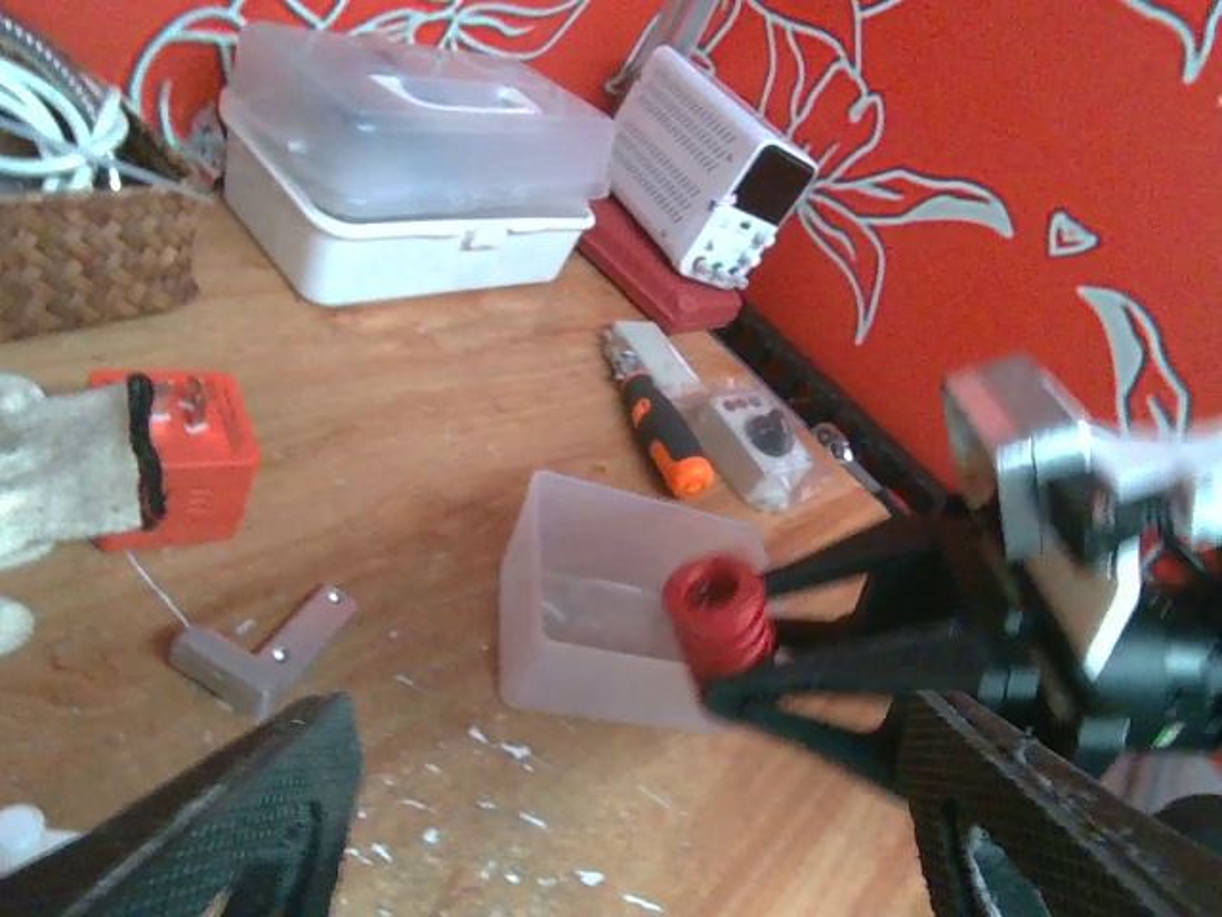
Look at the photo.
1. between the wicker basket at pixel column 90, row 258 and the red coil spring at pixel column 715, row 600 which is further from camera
The wicker basket.
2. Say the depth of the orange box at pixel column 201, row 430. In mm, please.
Roughly 332mm.
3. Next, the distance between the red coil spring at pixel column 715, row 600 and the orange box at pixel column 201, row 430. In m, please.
Roughly 0.248m.
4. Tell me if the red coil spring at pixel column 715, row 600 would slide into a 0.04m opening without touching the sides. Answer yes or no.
Yes.
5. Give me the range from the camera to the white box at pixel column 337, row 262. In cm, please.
Roughly 48.9cm.
